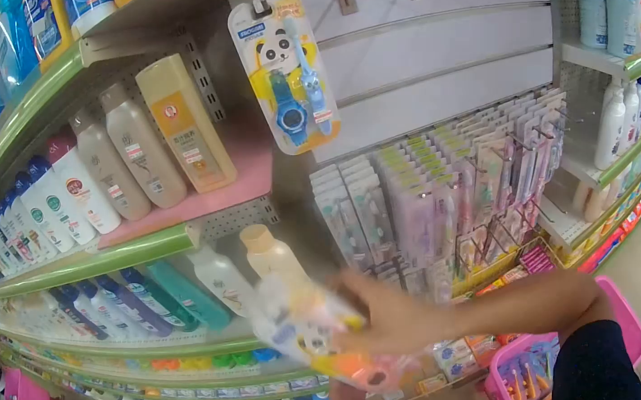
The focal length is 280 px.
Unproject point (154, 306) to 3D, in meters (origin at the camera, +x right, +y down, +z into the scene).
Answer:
(-0.358, 0.244, 0.497)

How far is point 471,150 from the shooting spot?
16.80 inches

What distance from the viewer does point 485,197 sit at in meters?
0.491

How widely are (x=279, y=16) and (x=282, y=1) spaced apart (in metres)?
0.018

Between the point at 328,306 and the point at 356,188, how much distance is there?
229 millimetres

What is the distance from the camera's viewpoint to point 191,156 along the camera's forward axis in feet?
1.004

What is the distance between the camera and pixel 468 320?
231mm

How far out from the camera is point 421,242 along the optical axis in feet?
1.556

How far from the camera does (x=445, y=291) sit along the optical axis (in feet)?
2.111

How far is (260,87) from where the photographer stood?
0.307 m

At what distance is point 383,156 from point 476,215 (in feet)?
0.874

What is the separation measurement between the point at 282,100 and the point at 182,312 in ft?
1.635

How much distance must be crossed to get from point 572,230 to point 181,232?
3.630 feet

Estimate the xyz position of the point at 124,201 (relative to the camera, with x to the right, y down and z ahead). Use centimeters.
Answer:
(-27.7, 1.2, 32.5)

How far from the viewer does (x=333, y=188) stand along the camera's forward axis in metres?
0.462

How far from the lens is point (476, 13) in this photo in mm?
353

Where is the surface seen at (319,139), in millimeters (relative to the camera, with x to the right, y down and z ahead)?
(-2, -79, 363)
